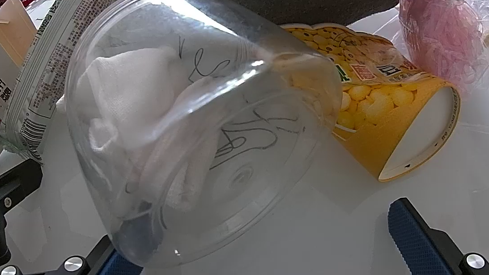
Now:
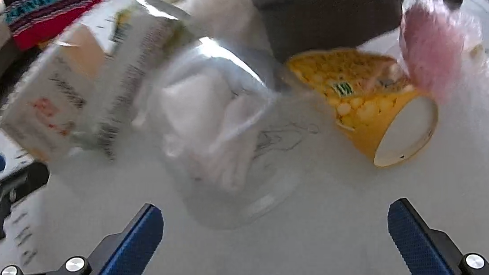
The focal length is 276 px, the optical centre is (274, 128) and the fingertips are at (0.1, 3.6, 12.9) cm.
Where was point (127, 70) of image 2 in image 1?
[56, 50]
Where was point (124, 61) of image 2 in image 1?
[53, 39]
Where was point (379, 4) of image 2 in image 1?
out of view
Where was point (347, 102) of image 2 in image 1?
[346, 91]
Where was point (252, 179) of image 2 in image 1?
[212, 196]
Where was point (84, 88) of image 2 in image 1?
[10, 74]
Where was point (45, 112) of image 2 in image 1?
out of view
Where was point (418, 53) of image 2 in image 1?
[431, 33]
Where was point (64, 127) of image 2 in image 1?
out of view
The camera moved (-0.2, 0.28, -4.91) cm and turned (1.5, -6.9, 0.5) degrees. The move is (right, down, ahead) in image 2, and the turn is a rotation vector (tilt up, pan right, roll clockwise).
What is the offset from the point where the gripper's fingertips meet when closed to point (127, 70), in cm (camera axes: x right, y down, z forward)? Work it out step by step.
Match in image 1: (56, 50)
Lens distortion: too large to triangulate
Estimated depth ≈ 18.9 cm
Right of the camera ≈ -11.4 cm
Down from the camera ≈ -4.5 cm
Offset = (right, down, depth) - fingertips = (-11.4, -4.5, 18.9) - (0.1, 3.6, 12.9) = (-11.5, -8.1, 6.0) cm
Between the fingers? no
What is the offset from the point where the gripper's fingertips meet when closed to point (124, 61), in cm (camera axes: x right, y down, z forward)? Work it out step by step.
Match in image 1: (53, 39)
Lens distortion: too large to triangulate
Estimated depth ≈ 18.7 cm
Right of the camera ≈ -11.7 cm
Down from the camera ≈ -5.2 cm
Offset = (right, down, depth) - fingertips = (-11.7, -5.2, 18.7) - (0.1, 3.6, 12.9) = (-11.8, -8.8, 5.8) cm
Between the fingers? no
